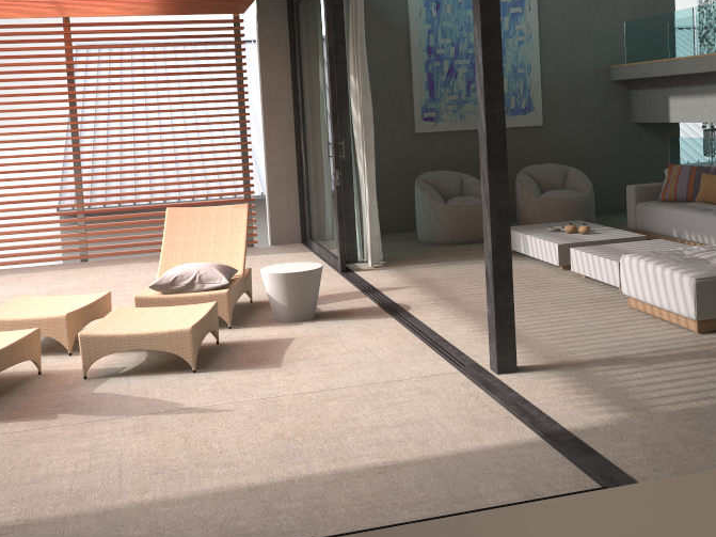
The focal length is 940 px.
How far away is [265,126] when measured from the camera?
37.0ft

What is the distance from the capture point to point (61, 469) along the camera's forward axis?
14.9ft

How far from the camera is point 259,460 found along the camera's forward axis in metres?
4.44

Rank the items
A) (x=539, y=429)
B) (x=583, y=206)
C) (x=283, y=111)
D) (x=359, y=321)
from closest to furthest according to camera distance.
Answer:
(x=539, y=429)
(x=359, y=321)
(x=583, y=206)
(x=283, y=111)

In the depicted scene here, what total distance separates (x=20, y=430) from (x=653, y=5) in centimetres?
997

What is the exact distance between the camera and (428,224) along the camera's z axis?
10568 millimetres

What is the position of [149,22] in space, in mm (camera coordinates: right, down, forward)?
(-2410, -2840, 10889)

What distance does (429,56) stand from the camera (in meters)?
11.5

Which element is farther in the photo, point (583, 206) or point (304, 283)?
point (583, 206)

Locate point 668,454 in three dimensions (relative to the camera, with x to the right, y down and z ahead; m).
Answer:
(1.33, 0.79, 4.06)

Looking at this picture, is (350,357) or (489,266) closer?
(489,266)

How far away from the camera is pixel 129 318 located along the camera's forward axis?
642cm

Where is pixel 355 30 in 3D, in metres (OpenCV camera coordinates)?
(-0.03, -2.33, 9.10)

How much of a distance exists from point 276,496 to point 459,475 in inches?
29.9

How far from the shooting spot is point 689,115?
35.7ft

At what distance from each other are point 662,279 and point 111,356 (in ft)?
12.3

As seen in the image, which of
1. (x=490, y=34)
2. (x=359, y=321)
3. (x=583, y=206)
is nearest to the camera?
(x=490, y=34)

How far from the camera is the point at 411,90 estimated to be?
11.6m

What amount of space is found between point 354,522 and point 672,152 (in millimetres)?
9882

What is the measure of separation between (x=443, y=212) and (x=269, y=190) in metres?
2.26

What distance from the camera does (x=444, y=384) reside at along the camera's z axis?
212 inches

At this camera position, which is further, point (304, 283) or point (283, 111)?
point (283, 111)

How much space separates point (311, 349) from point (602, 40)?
752 centimetres
